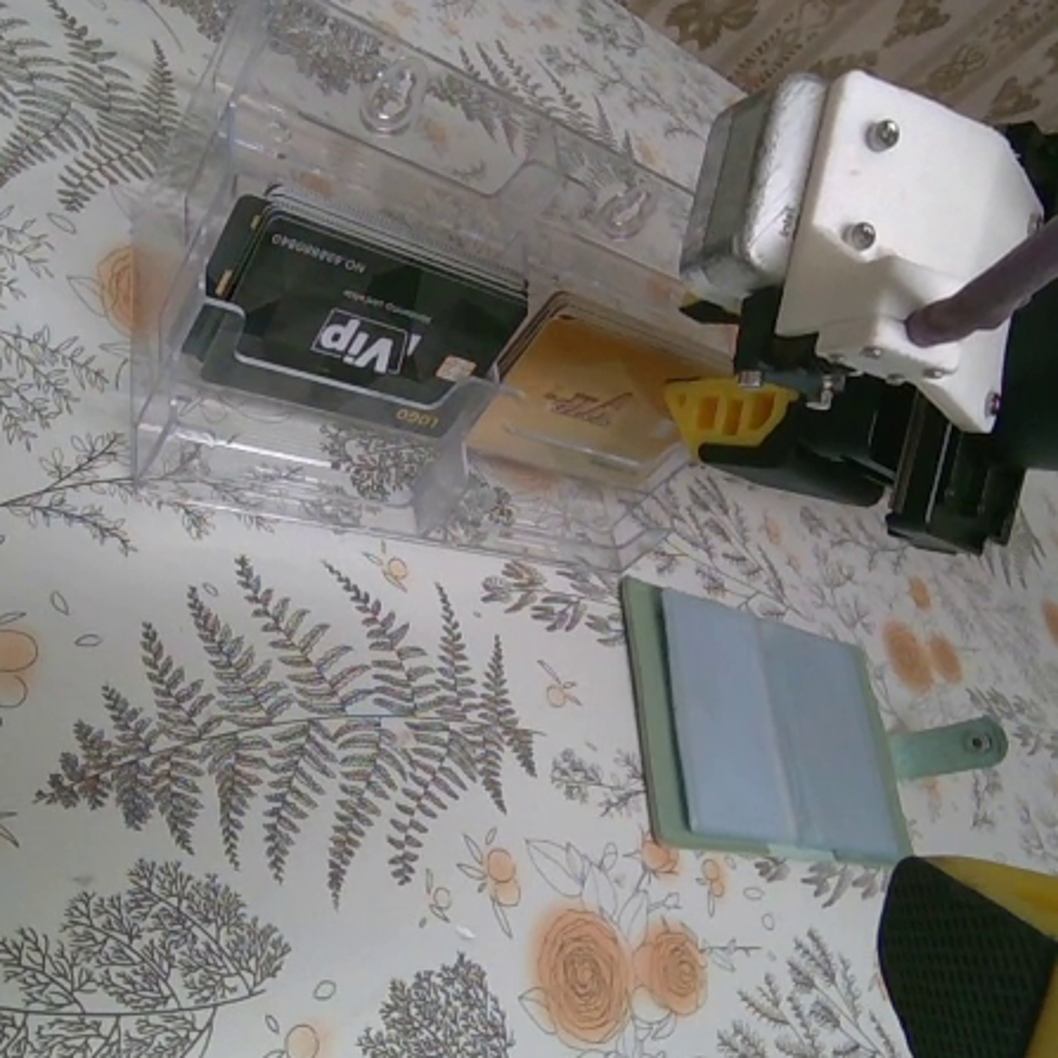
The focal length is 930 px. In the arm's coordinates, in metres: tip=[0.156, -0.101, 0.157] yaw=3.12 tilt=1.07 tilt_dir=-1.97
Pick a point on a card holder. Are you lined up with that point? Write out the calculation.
Card holder: at (775, 746)
Spot straight below the gripper: (47, 994)
Error right in the image ≈ 0.264 m
Error up in the image ≈ 0.099 m
Image right, in the arm's axes = (cos(yaw), sin(yaw)) = (cos(3.12), sin(3.12)) = (-1.000, 0.022)
Image up, in the arm's axes = (-sin(yaw), cos(yaw)) = (-0.022, -1.000)
Move = error right × image right + error up × image up = 0.264 × (-1.000, 0.022) + 0.099 × (-0.022, -1.000) = (-0.266, -0.093) m
Target = tip + move = (0.156, -0.101) + (-0.266, -0.093) = (-0.110, -0.194) m
Distance to move = √((-0.266)² + (-0.093)²) = 0.282 m
Lined up (within 0.02 m)? 0.282 ≥ 0.02, so no
